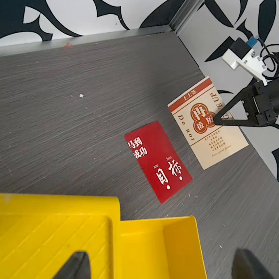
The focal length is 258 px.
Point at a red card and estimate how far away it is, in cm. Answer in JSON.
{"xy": [158, 162], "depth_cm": 52.7}
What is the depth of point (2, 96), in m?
0.421
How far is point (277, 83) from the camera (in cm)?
41.0
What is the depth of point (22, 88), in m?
0.445
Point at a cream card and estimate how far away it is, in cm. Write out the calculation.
Location: (210, 134)
Edges: (187, 90), (226, 157)
Apparent size = √((226 - 187)² + (157 - 90)²) = 78 px
Physical size ≈ 14.0 cm
Distance from the camera = focal length × physical size / apparent size = 258 × 14.0 / 78 = 46.3 cm
